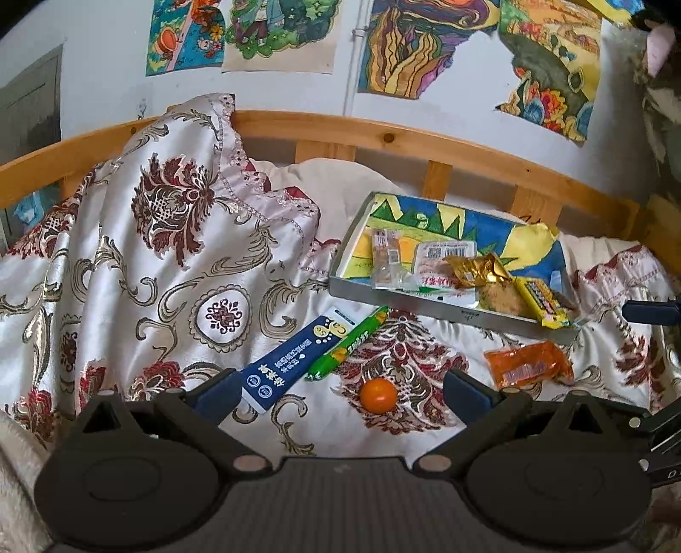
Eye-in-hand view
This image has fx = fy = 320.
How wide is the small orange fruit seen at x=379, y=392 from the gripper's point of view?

3.4 centimetres.

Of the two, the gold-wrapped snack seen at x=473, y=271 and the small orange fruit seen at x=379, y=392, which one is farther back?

The gold-wrapped snack.

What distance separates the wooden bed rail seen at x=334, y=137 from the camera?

54.2 centimetres.

